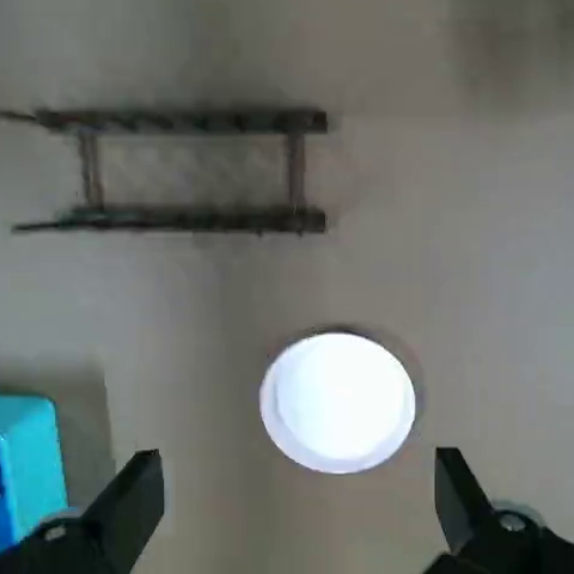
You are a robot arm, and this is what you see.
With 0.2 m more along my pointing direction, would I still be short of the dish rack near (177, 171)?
Yes
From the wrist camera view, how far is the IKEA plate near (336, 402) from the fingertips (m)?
0.433 m.
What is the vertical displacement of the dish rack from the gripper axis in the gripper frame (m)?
Looks like 0.144 m up.
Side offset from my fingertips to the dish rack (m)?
Should be 0.164 m left.
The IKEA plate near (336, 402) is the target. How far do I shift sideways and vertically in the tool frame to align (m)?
The gripper should go 0.018 m right and 0.135 m down.
